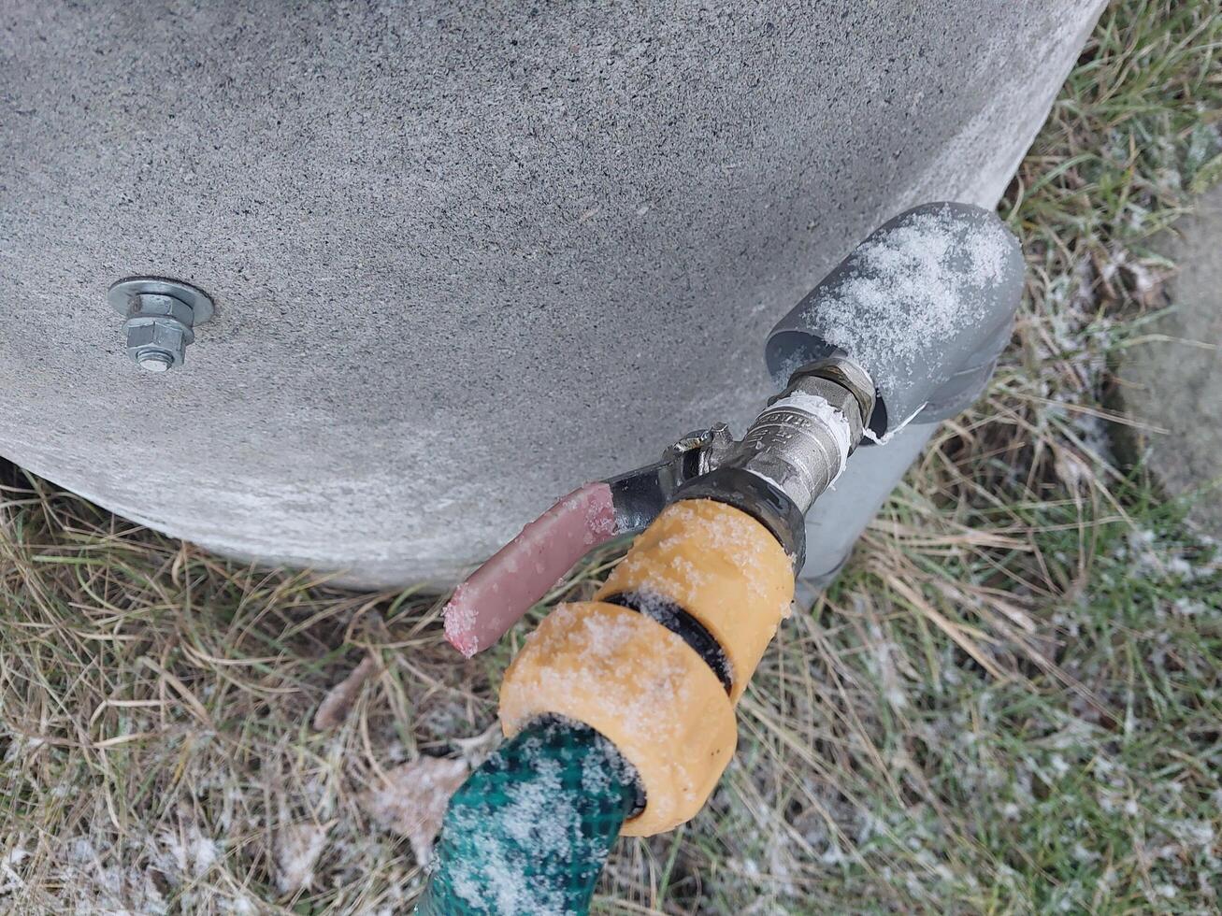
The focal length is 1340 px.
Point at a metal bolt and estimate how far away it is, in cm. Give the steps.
Pixel: (159, 319)
Edges: (137, 278), (182, 363)
Span in the image = √((182 − 137)² + (363 − 278)²) = 96 px
Physical span ≈ 2.3 cm
Distance from the camera = focal length × physical span ÷ span in the image = 1340 × 2.3 ÷ 96 = 32.1 cm
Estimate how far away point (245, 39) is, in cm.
26.9
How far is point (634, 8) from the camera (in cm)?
29.2
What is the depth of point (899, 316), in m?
0.367
